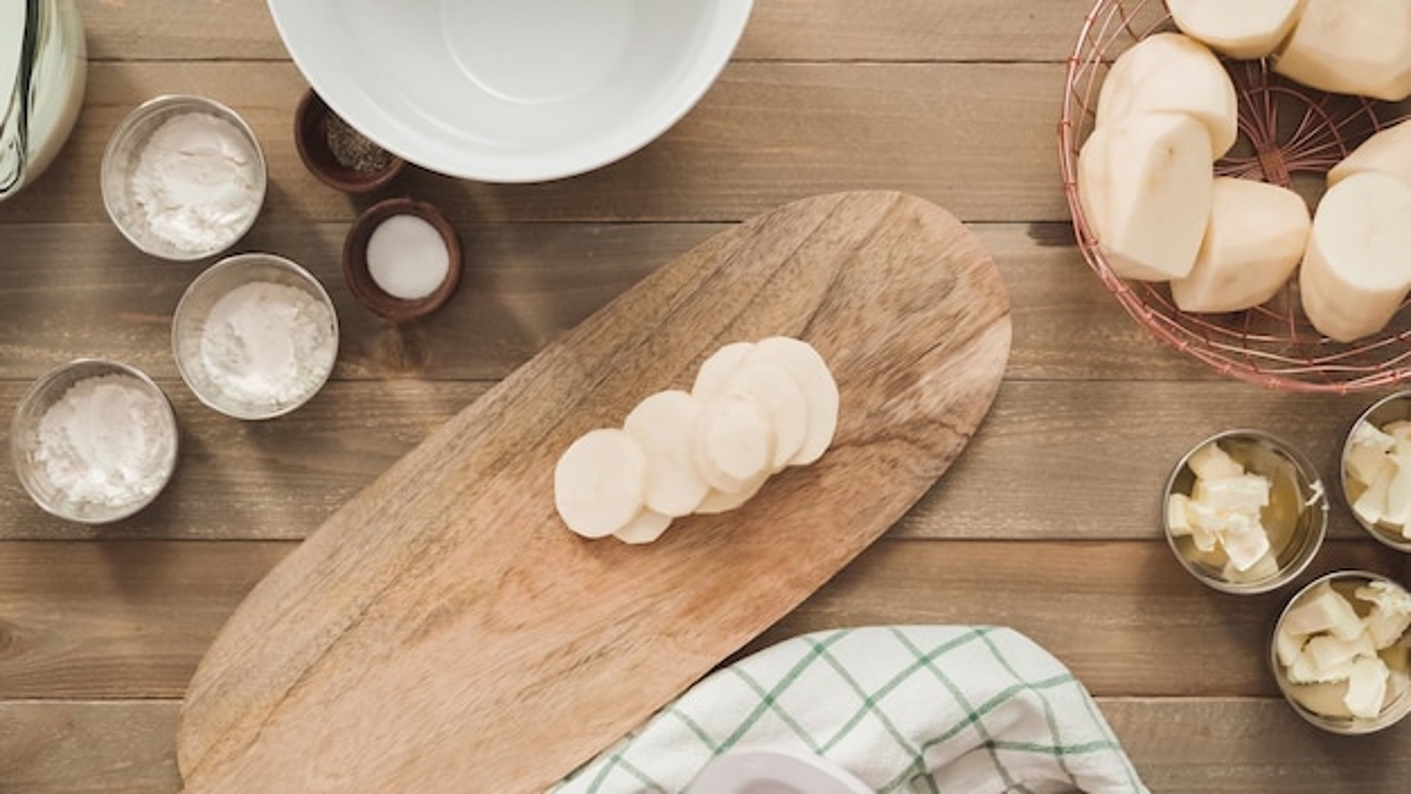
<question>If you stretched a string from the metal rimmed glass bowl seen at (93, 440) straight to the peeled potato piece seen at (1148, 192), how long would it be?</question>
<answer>46.6 cm.</answer>
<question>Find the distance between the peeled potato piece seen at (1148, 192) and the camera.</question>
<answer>82.2 cm.</answer>
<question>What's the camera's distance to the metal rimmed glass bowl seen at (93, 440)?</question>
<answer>87.8 cm.</answer>
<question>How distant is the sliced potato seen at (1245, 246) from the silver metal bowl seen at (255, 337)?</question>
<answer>42.7 cm.</answer>
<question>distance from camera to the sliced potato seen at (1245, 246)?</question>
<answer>83.8 cm.</answer>
